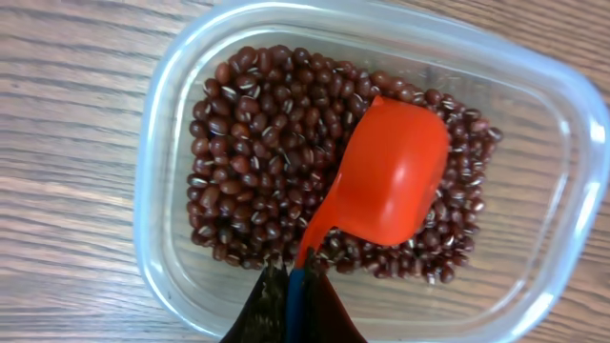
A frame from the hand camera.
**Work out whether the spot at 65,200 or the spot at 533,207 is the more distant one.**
the spot at 533,207

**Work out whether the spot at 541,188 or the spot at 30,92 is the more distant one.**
the spot at 541,188

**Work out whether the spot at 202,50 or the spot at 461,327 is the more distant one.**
the spot at 461,327

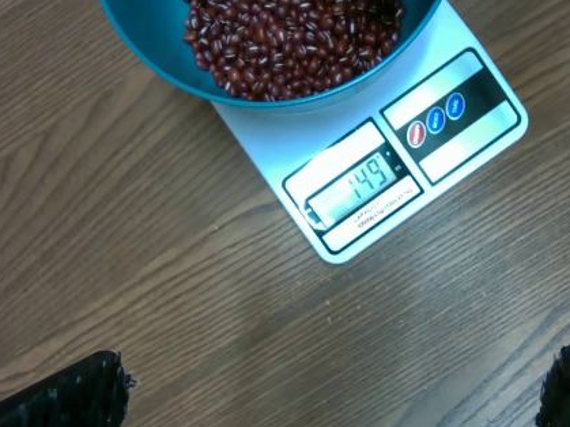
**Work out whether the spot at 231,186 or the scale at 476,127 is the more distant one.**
the spot at 231,186

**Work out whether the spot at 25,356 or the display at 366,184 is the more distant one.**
the spot at 25,356

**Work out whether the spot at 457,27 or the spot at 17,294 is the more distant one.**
the spot at 17,294

